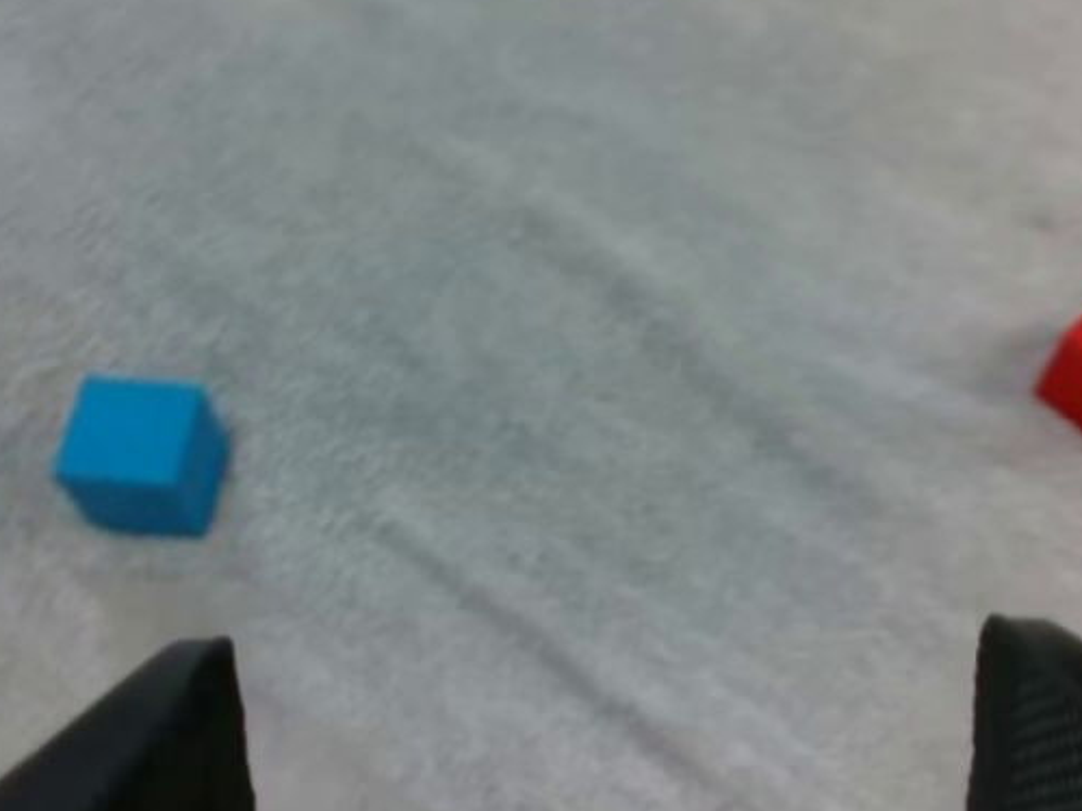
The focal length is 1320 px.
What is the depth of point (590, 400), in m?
0.486
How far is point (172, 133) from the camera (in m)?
0.552
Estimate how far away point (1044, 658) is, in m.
0.103
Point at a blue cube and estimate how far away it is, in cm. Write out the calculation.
Location: (146, 445)
Edges: (61, 449), (227, 464)
Span in the image = sqrt((227 - 61)^2 + (464 - 449)^2) = 167 px
Real span: about 5.8 cm
Depth = focal length * real span / span in the image = 1320 * 5.8 / 167 = 45.8 cm
